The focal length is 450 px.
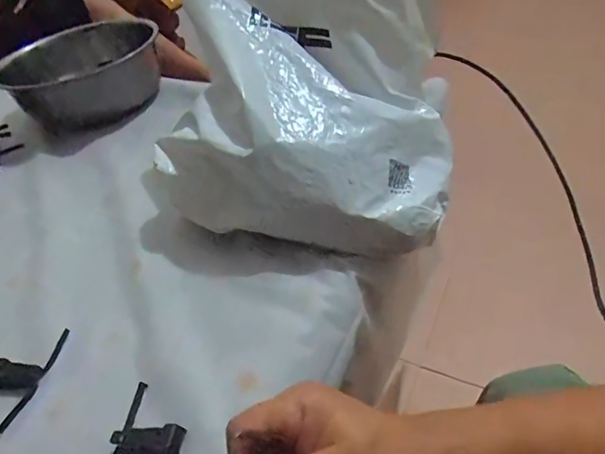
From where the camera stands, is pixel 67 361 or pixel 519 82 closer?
pixel 67 361

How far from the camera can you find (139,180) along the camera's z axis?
21.50 inches

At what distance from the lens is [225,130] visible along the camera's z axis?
1.325 feet

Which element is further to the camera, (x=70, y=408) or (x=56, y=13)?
(x=56, y=13)

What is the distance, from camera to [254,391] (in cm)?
33.6

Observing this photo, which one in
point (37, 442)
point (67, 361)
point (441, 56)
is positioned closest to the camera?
point (37, 442)

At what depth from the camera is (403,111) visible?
43.4cm

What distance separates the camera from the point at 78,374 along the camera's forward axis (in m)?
0.377

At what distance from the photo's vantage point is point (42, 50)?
69.6cm

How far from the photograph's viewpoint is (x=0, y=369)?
38.2 cm

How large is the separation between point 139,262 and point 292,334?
17.7 cm

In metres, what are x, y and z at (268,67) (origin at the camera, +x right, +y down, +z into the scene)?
(-0.031, -0.148, 0.415)

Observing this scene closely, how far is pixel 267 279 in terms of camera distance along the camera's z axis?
0.404m

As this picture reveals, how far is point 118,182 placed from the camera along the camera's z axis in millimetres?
561

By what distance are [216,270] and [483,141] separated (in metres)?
0.467

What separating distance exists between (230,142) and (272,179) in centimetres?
4.9

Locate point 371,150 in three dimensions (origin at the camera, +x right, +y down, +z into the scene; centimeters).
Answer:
(6.2, -6.8, 39.8)

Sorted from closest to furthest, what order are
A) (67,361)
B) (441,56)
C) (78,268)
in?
(67,361), (78,268), (441,56)

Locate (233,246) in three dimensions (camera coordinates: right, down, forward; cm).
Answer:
(-6.5, 1.8, 43.6)

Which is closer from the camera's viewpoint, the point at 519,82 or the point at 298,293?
the point at 298,293

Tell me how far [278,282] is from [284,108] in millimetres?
154

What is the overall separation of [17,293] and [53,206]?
133 millimetres

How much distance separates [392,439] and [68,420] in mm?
248
